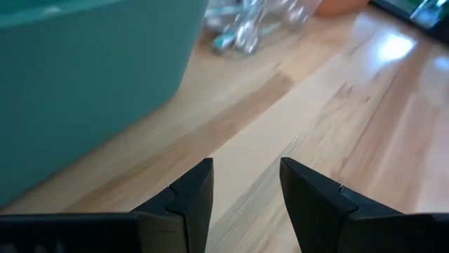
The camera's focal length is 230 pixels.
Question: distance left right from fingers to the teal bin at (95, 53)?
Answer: 2.9 inches left.

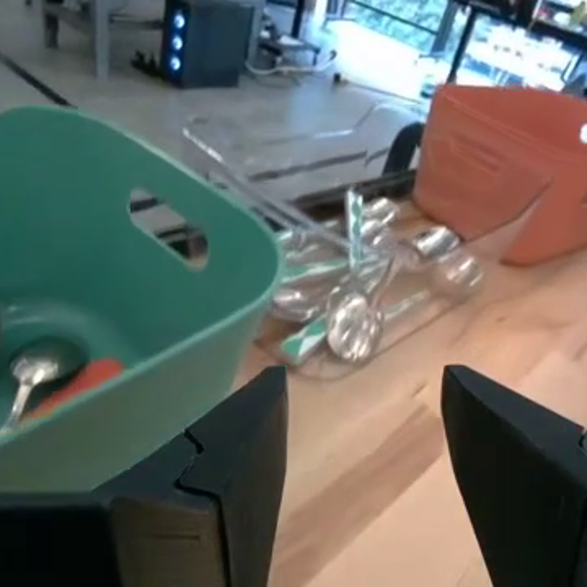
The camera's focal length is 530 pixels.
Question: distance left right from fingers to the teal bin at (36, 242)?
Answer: 6.5 inches left.

